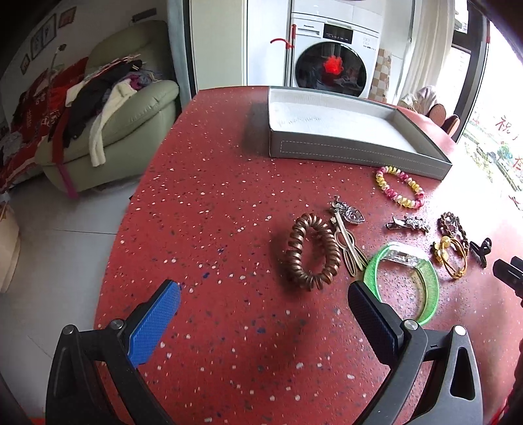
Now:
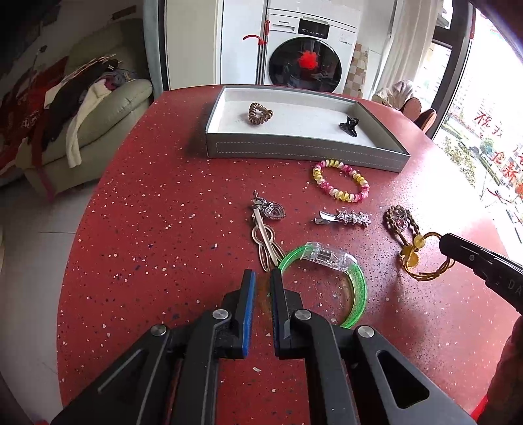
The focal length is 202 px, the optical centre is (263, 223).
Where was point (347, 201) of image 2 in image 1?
[409, 207]
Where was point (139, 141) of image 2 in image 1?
[184, 137]
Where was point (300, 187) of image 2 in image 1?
[368, 192]
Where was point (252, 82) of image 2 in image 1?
[282, 85]
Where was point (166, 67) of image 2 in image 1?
[193, 68]
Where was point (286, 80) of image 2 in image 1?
[311, 85]
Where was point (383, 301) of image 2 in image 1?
[446, 301]
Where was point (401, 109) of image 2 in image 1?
[427, 115]
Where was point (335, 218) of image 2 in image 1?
[404, 223]
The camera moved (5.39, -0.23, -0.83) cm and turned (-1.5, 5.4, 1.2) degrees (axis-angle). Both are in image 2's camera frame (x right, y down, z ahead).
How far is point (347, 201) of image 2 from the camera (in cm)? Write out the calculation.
Same point in image 1: (409, 207)
Lens distortion: too large to triangulate
Depth ≈ 20.9 cm
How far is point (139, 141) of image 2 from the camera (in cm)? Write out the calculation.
Same point in image 1: (184, 137)
Lens distortion: too large to triangulate
Depth ≈ 25.9 cm
